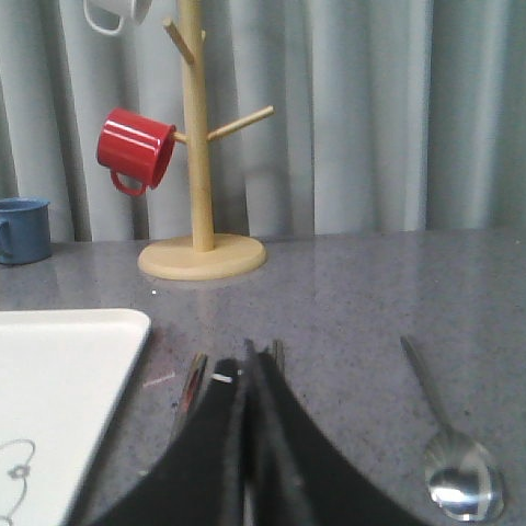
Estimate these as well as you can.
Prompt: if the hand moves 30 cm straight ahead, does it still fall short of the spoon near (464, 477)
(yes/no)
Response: No

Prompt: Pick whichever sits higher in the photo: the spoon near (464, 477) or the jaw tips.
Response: The jaw tips

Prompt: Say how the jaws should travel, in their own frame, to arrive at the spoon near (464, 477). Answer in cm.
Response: Right: 10.8 cm, down: 12.9 cm, forward: 11.6 cm

